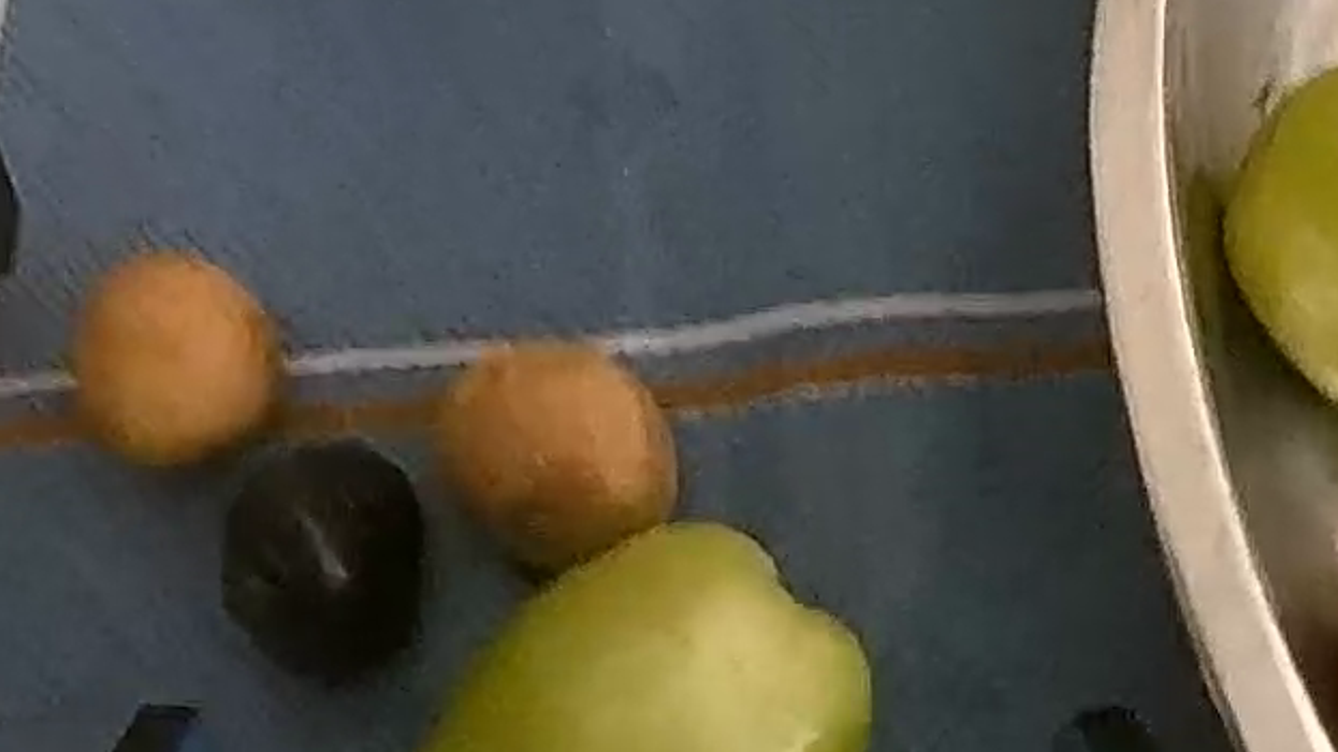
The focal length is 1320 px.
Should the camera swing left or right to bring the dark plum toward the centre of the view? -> Left
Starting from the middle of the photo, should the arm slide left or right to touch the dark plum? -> Left
